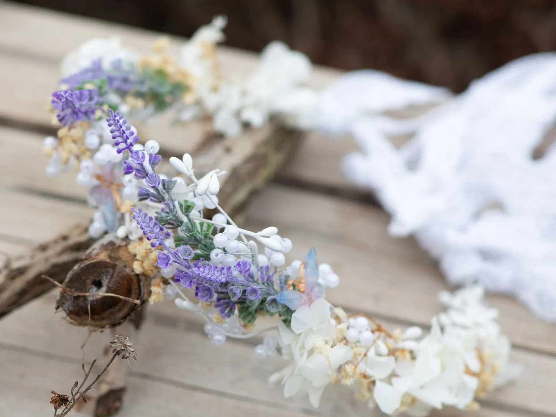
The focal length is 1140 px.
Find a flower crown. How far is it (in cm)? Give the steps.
Location: (238, 253)
Edge pixels: (66, 64), (464, 408)
Size in pixels = √((464 - 66)² + (408 - 64)²) = 526 px
True size ≈ 16.7 cm
Distance from the camera = focal length × true size / size in pixels = 1140 × 16.7 / 526 = 36.2 cm
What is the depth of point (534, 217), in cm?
45.8
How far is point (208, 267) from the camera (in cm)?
33.0
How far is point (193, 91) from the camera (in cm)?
43.7
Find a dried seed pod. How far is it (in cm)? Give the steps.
Location: (103, 288)
Edge pixels: (69, 320), (133, 261)
Size in pixels = √((133 - 69)² + (320 - 261)²) = 87 px
True size ≈ 2.7 cm
Distance from the camera = focal length × true size / size in pixels = 1140 × 2.7 / 87 = 35.4 cm
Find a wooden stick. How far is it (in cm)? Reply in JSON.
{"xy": [53, 272], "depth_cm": 38.3}
